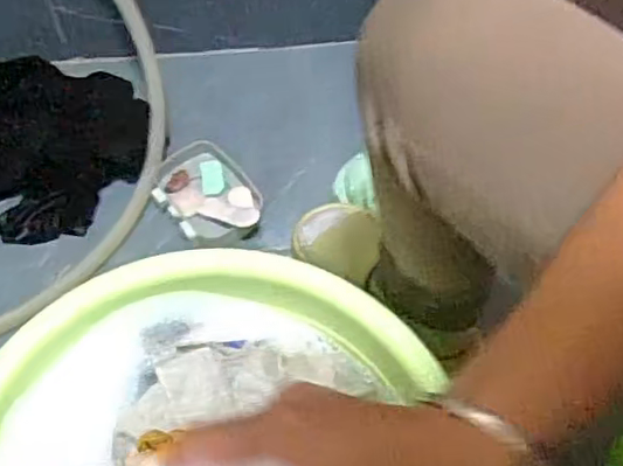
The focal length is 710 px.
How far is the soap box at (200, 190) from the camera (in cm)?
81.0
